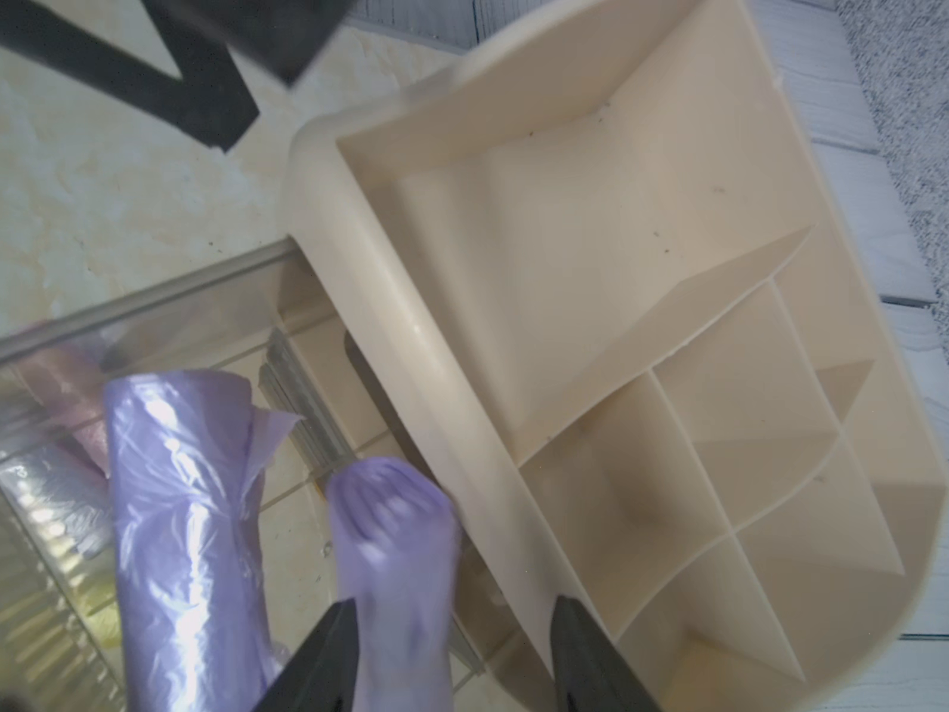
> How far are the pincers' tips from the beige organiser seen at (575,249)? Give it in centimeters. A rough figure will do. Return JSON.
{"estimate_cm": 12}
